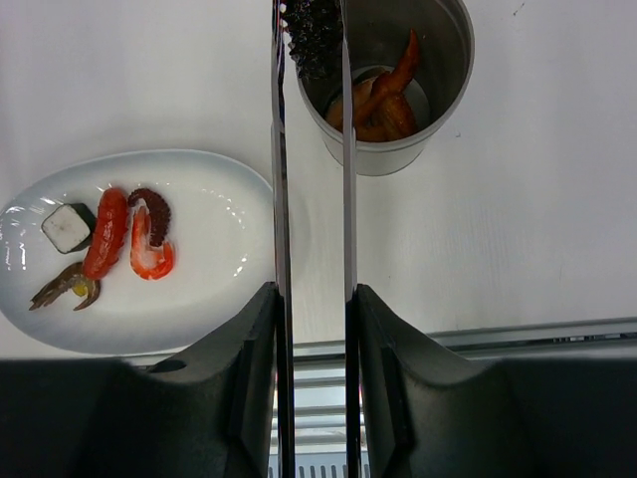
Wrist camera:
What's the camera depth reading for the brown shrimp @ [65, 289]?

The camera depth at the brown shrimp @ [65, 289] is 40.2 cm.

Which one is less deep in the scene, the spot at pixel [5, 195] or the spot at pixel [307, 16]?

Of the spot at pixel [5, 195] and the spot at pixel [307, 16], the shallower in depth is the spot at pixel [307, 16].

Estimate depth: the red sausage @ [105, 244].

Seen from the camera, the red sausage @ [105, 244] lies at a depth of 38.1 cm.

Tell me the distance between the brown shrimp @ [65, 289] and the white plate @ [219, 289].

The real-world distance between the brown shrimp @ [65, 289] and the white plate @ [219, 289] is approximately 16.4 cm.

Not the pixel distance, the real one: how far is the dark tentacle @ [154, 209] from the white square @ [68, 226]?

The Euclidean distance from the dark tentacle @ [154, 209] to the white square @ [68, 226] measures 8.7 cm.

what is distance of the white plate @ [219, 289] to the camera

From where the picture was taken, the white plate @ [219, 289] is about 39.5 cm away.

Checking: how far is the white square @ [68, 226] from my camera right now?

The camera is separated from the white square @ [68, 226] by 38.2 cm.

